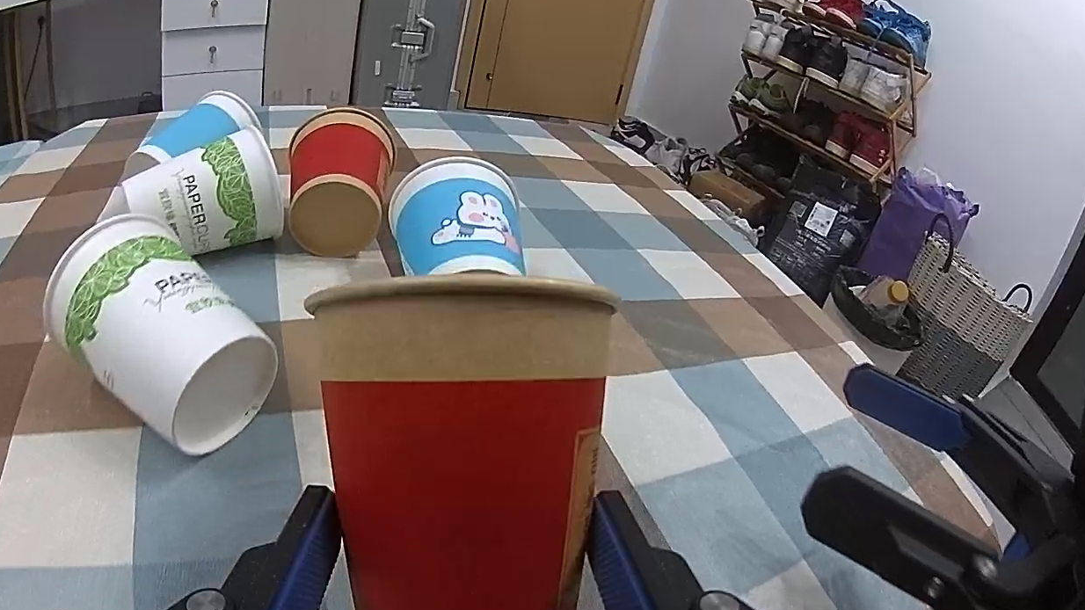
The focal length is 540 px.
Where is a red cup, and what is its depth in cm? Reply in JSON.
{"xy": [464, 483], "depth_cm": 9.7}
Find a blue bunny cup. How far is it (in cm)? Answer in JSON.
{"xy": [460, 219], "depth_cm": 27.7}
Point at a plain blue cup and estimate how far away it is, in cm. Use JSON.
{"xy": [195, 127], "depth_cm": 34.1}
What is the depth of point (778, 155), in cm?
189.2
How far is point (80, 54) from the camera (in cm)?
152.2
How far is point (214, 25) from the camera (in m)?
1.54
